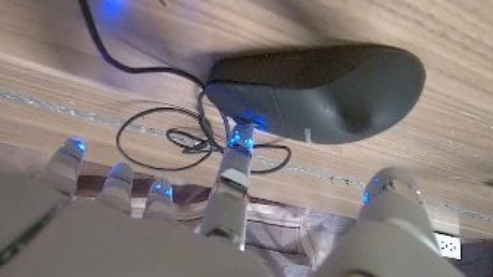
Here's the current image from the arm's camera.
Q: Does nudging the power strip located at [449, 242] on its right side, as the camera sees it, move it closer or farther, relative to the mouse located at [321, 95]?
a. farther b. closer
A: b.
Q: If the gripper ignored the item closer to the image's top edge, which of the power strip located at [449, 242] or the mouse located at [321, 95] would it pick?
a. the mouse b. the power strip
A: b.
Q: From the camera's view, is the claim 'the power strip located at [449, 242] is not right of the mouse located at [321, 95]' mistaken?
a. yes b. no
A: a.
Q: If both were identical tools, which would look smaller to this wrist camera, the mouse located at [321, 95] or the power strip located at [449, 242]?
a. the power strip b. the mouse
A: a.
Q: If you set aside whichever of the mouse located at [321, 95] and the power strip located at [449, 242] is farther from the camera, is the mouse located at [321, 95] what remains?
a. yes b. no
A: a.
